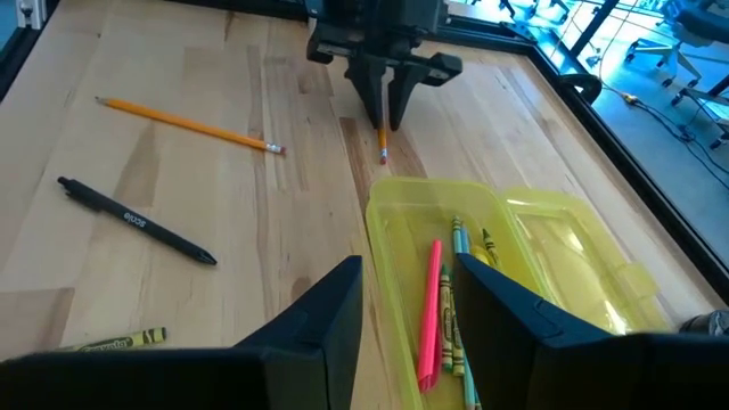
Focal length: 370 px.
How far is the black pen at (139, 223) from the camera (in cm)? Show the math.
True span ≈ 14.5 cm
Endpoints: (58, 181), (215, 264)
Span in the image = sqrt((215 - 58)^2 + (264 - 181)^2) = 178 px
Depth = focal length * true span / span in the image = 370 * 14.5 / 178 = 30.1 cm
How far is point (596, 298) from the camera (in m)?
0.376
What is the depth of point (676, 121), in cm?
294.8
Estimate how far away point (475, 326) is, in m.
0.083
